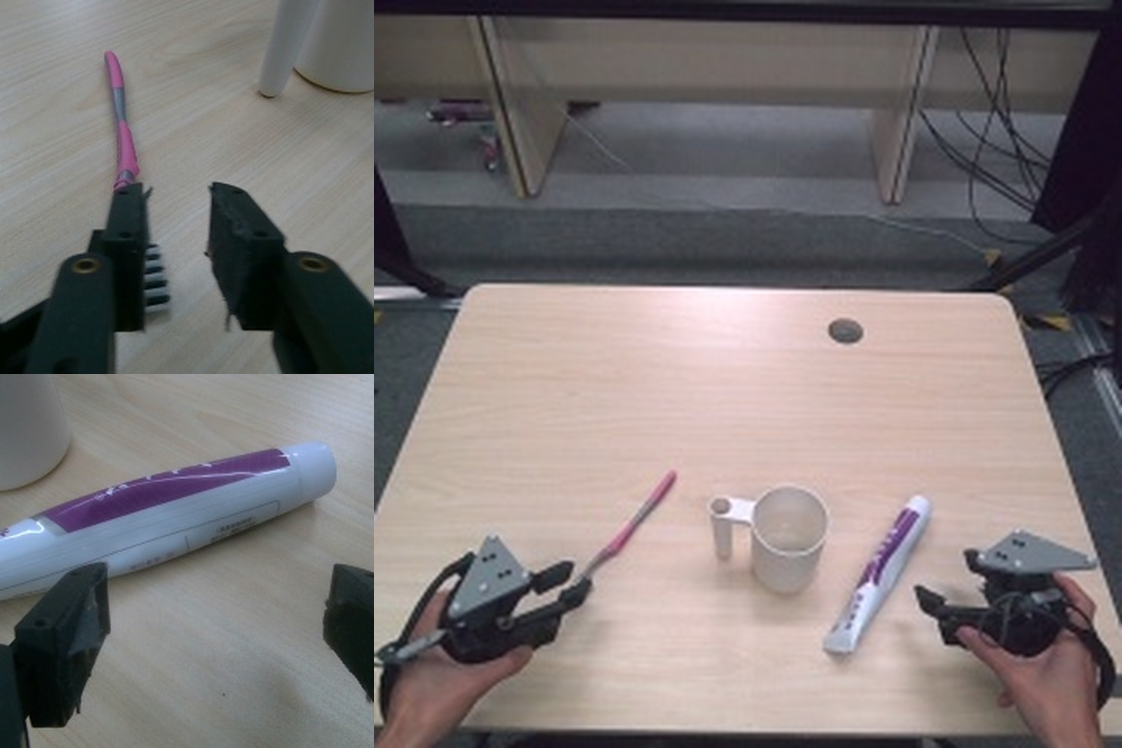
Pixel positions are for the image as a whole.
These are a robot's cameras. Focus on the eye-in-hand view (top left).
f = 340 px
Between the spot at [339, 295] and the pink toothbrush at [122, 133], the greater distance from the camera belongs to the pink toothbrush at [122, 133].
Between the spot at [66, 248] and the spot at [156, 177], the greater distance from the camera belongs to the spot at [156, 177].
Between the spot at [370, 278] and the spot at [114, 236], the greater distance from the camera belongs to the spot at [370, 278].
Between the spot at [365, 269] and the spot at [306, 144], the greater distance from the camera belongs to the spot at [306, 144].
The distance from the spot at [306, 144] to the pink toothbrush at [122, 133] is 4 inches.
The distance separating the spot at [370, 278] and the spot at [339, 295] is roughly 4 inches.
